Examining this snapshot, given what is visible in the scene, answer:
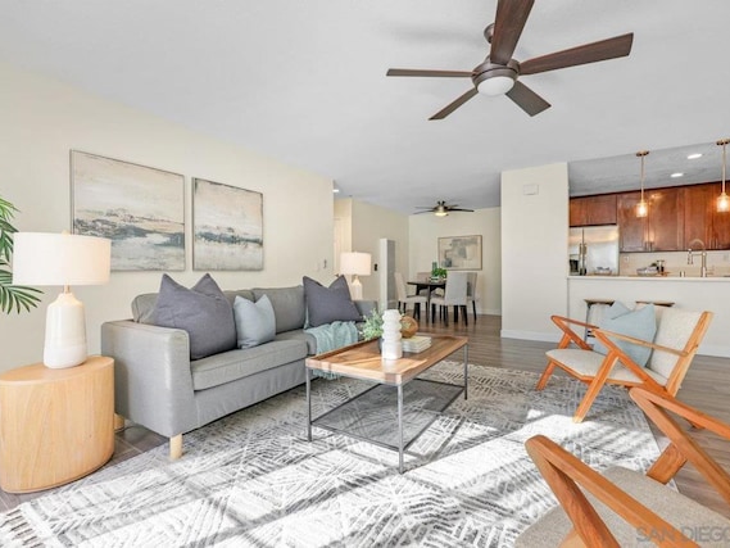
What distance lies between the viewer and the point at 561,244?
440cm

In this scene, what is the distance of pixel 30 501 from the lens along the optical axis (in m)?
1.53

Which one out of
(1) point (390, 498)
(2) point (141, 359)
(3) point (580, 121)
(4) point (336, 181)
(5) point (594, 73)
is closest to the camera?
(1) point (390, 498)

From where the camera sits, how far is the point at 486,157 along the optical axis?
4.21 meters

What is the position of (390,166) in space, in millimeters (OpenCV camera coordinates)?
(369, -1497, 4627)

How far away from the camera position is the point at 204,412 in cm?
194

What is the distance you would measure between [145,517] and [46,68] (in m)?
3.06

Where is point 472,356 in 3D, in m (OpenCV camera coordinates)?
(1.25, 0.94, 3.79)

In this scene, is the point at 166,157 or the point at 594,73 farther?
the point at 166,157

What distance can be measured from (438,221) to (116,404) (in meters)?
7.18

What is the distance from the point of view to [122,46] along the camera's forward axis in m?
2.24

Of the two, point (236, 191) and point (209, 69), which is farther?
point (236, 191)

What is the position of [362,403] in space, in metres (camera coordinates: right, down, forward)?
(-0.01, 0.97, 2.52)

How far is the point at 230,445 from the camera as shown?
6.37ft

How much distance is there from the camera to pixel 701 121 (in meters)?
3.04

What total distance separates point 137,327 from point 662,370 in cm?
325

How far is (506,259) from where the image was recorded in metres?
4.88

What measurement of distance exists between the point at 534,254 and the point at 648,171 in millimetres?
2067

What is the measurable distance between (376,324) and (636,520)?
6.01 ft

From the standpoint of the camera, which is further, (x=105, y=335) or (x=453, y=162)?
(x=453, y=162)

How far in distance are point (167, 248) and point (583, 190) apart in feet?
20.8

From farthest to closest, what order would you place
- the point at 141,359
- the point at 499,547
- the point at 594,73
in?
1. the point at 594,73
2. the point at 141,359
3. the point at 499,547

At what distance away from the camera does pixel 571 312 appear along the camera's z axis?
4.46 m
